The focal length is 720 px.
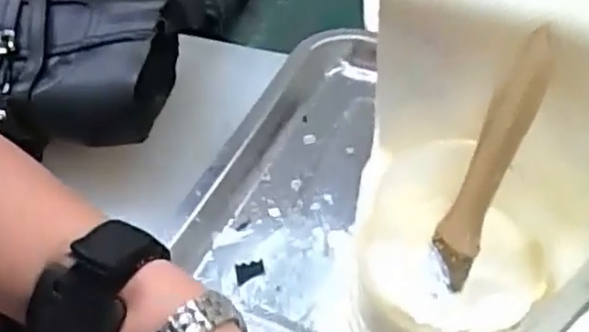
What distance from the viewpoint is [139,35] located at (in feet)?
1.39

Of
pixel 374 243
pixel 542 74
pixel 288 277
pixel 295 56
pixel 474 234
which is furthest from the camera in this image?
pixel 295 56

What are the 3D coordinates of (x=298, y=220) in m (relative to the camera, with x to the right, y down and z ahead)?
(0.002, 0.033, 0.436)

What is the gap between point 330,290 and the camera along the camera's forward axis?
15.64 inches

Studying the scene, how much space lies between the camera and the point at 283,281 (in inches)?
15.89

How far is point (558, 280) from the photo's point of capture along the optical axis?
1.124 ft

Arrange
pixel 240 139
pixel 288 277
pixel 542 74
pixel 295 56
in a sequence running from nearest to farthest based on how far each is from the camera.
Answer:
pixel 542 74 < pixel 288 277 < pixel 240 139 < pixel 295 56

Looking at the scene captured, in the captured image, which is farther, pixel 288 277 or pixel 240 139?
pixel 240 139

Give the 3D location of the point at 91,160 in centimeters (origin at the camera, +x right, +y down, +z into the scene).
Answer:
(-12.8, -0.3, 44.5)

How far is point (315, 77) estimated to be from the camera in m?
0.53

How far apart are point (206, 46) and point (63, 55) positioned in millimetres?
141

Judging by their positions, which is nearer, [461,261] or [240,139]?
[461,261]

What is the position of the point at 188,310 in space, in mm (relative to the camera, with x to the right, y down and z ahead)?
(-37, 51, 253)

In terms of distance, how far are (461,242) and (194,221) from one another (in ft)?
0.52

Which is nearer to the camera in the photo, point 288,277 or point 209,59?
point 288,277

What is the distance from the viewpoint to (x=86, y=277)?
0.26 meters

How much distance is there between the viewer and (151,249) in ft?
0.89

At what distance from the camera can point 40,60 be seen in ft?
1.38

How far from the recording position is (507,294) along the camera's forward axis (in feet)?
1.10

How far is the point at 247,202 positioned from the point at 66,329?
0.621 ft

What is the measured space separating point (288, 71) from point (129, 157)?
13.7 centimetres

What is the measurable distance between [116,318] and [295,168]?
0.723 feet
